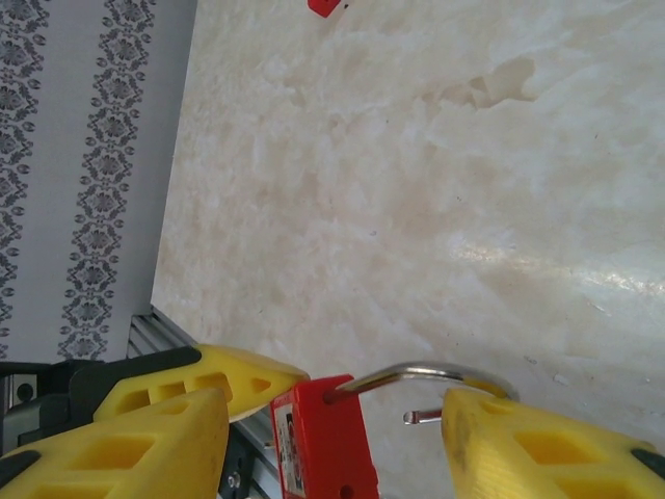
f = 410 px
Along the gripper's forward direction, how far do the fingertips have left to the small padlock at (322, 444) (cm)? Leave out the unit.
1.6

What is the lateral distance, with direction, from the gripper tips to the small padlock at (322, 444) (cm)? Leave out the unit. Use signs: + is right.
-0.4

